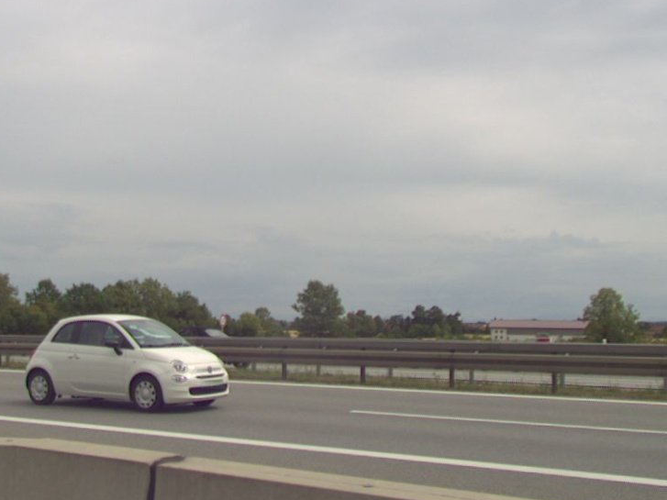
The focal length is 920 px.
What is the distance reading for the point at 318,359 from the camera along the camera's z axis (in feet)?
65.7

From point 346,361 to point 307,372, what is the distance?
3895mm

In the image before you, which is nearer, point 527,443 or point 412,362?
point 527,443

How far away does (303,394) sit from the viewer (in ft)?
57.0

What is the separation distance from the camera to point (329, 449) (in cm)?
1026

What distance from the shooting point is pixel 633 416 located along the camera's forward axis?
1391 centimetres

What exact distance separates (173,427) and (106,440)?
152cm

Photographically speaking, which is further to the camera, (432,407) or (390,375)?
(390,375)

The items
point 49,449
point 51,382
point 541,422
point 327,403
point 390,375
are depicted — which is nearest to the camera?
point 49,449

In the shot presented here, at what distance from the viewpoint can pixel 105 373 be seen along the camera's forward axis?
14.6 m

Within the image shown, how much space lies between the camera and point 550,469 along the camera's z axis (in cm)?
888

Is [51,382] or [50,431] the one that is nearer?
[50,431]

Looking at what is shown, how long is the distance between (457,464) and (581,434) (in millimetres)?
3197

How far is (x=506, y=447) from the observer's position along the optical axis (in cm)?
1046

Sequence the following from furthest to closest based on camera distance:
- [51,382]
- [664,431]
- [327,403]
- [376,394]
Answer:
[376,394] → [327,403] → [51,382] → [664,431]

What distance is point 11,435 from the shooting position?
36.1 feet

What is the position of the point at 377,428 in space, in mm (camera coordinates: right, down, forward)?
(557, 2314, 12284)

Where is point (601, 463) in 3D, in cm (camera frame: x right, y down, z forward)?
(253, 201, 925)

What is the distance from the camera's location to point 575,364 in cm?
1749

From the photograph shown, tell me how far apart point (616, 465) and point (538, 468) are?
0.89m

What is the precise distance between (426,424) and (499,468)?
3.97 metres

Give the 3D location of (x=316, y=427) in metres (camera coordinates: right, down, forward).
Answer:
(-0.25, 2.32, 12.39)

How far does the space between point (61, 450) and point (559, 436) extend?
609cm
